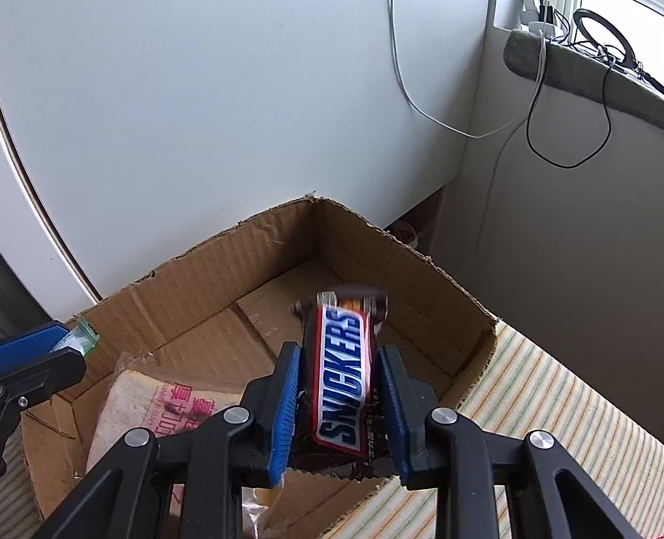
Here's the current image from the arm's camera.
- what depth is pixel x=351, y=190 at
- I'd say 39.4 cm.
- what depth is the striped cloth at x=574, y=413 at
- I'd say 17.3 cm.
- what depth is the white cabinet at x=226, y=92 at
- I'd say 21.1 cm.
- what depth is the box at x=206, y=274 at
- I'd say 21.7 cm.
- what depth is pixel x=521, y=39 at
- I'd say 36.2 cm.
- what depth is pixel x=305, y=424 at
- I'd say 9.3 cm.
